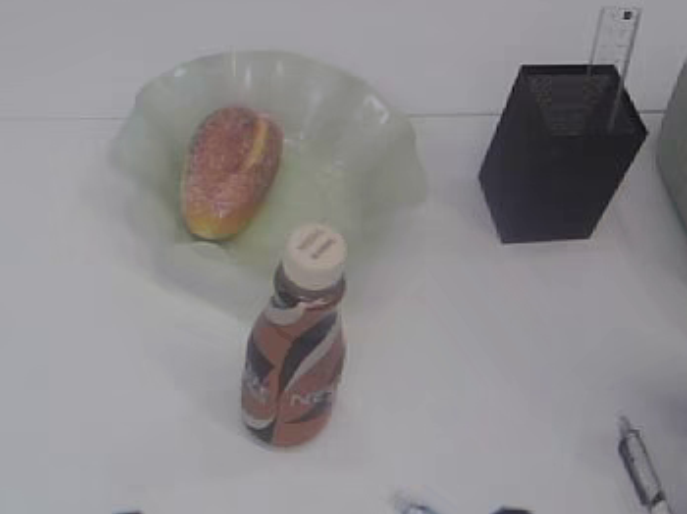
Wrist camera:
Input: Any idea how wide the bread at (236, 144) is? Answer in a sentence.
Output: To fit around the bread at (236, 144), the fingers should spread 5.9 centimeters.
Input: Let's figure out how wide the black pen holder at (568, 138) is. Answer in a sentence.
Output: For the black pen holder at (568, 138), the width is 9.3 centimeters.
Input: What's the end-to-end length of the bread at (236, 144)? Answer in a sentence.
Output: Along its longest axis, the bread at (236, 144) measures 9.5 centimeters.
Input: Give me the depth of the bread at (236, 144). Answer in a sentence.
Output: The estimated depth of the bread at (236, 144) from the camera is 66.1 centimeters.
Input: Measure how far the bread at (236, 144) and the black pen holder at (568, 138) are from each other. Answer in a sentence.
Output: The bread at (236, 144) and the black pen holder at (568, 138) sit about 22.0 centimeters from each other.
